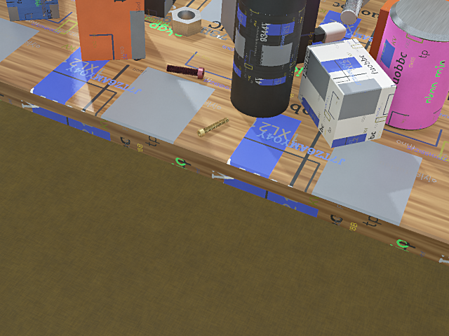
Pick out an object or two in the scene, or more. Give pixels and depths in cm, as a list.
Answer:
- box (345,92): 56.8 cm
- plug (329,33): 72.7 cm

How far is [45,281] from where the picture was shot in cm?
144.9

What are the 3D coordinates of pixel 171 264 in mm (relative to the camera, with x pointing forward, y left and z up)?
(1502, 122, -225)

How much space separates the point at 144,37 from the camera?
675mm

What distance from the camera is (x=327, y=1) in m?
0.81

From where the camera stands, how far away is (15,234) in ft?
5.04

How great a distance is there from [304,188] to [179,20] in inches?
10.42

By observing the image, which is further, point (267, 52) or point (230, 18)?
point (230, 18)

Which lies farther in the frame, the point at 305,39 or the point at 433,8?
the point at 305,39

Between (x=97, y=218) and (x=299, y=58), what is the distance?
3.282 ft

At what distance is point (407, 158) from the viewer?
0.61 meters

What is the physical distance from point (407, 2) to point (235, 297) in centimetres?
97.2

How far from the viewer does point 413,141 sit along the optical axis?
625 millimetres

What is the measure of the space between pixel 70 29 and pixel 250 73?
24.1 centimetres

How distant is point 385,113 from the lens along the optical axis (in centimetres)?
60.2

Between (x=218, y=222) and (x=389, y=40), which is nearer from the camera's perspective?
(x=389, y=40)

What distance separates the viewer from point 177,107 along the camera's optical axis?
0.64 metres

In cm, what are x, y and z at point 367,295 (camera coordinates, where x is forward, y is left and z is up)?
(147.7, -32.6, -28.9)
